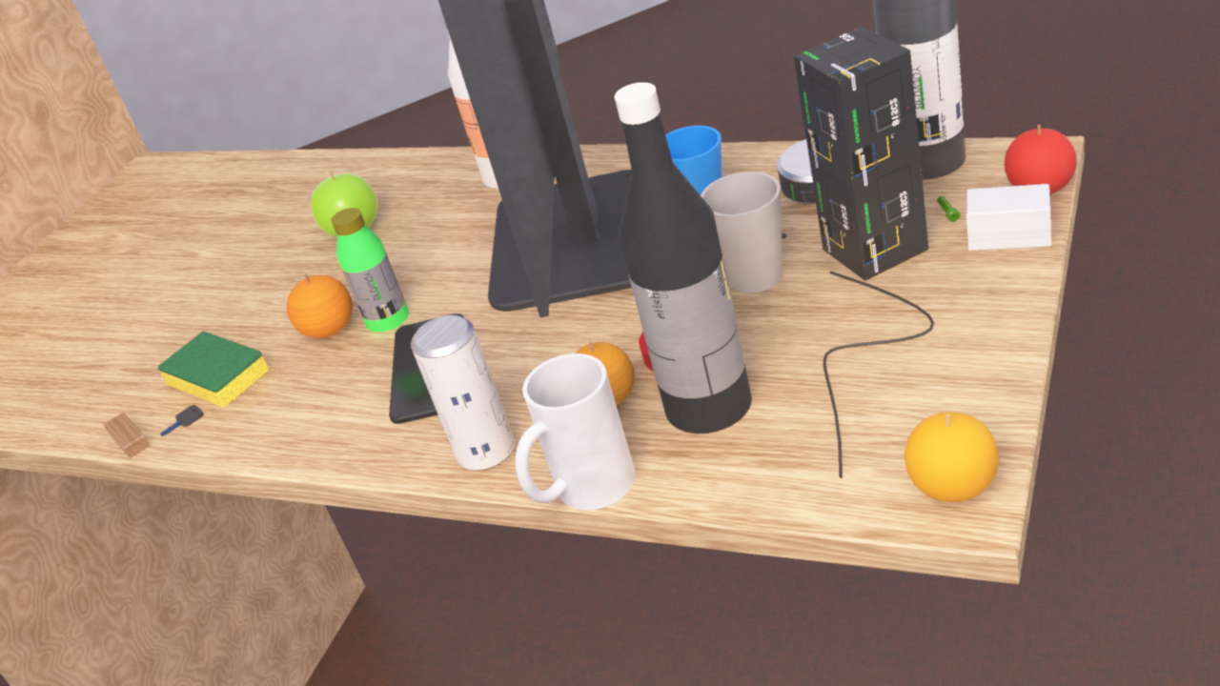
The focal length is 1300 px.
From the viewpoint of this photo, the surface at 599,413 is 1.00 m away.
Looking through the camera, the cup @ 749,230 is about 1.18 m away.
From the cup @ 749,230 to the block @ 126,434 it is 0.63 m.
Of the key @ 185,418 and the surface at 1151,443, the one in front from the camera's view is the key @ 185,418.
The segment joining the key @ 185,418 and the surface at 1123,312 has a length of 1.85 m.
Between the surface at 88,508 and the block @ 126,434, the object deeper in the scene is the surface at 88,508.
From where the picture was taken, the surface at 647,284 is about 1.01 m away.
